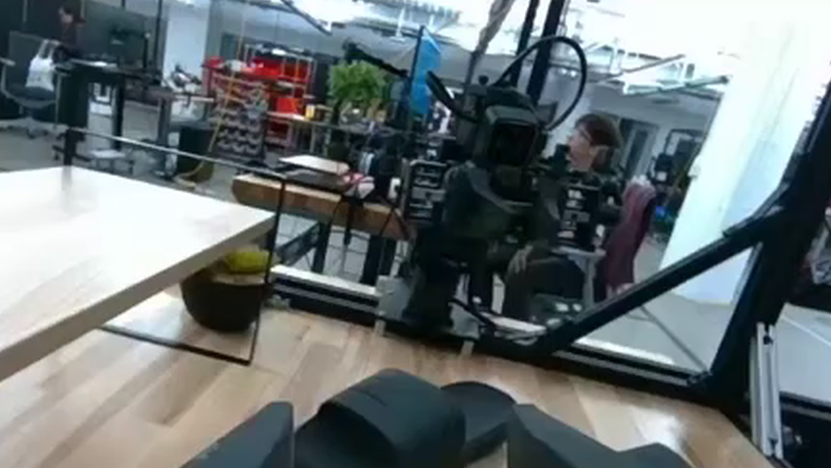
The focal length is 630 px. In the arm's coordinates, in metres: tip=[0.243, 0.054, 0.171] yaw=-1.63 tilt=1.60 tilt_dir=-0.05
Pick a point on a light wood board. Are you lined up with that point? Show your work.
Light wood board: pixel (37, 247)
Going straight down, the gripper lands: below the picture
Error right in the picture ≈ -0.171 m
Error up in the picture ≈ 0.222 m
Picture right, in the arm's axes = (cos(yaw), sin(yaw)) = (cos(-1.63), sin(-1.63)) = (-0.059, -0.998)
Picture up, in the arm's axes = (-sin(yaw), cos(yaw)) = (0.998, -0.059)
Move = error right × picture right + error up × picture up = -0.171 × (-0.059, -0.998) + 0.222 × (0.998, -0.059) = (0.232, 0.158) m
Goal = tip + move = (0.243, 0.054) + (0.232, 0.158) = (0.475, 0.212) m
Length of the move = √(0.232² + 0.158²) = 0.281 m
Lined up (within 0.02 m)? 0.281 ≥ 0.02, so no
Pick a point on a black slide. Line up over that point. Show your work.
Black slide: pixel (397, 430)
Going straight down, the gripper lands: below the picture
Error right in the picture ≈ 0.046 m
Error up in the picture ≈ 0.285 m
Picture right, in the arm's axes = (cos(yaw), sin(yaw)) = (cos(-1.63), sin(-1.63)) = (-0.059, -0.998)
Picture up, in the arm's axes = (-sin(yaw), cos(yaw)) = (0.998, -0.059)
Move = error right × picture right + error up × picture up = 0.046 × (-0.059, -0.998) + 0.285 × (0.998, -0.059) = (0.282, -0.063) m
Goal = tip + move = (0.243, 0.054) + (0.282, -0.063) = (0.525, -0.009) m
Length of the move = √(0.282² + (-0.063)²) = 0.289 m
Lined up before moving (within 0.02 m)? 0.289 ≥ 0.02, so no
